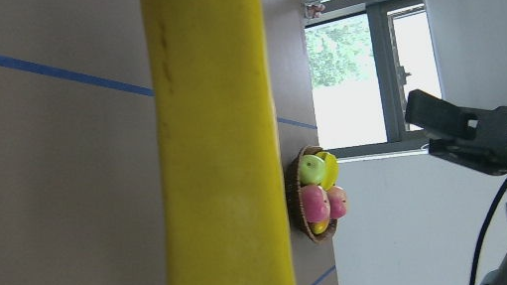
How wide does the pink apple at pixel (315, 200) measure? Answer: The pink apple at pixel (315, 200) is roughly 5.7 cm across.
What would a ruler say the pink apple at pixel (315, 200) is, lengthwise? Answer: A ruler laid along the pink apple at pixel (315, 200) would read about 8.0 cm.
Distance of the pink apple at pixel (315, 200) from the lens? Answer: The pink apple at pixel (315, 200) is at a depth of 101.8 cm.
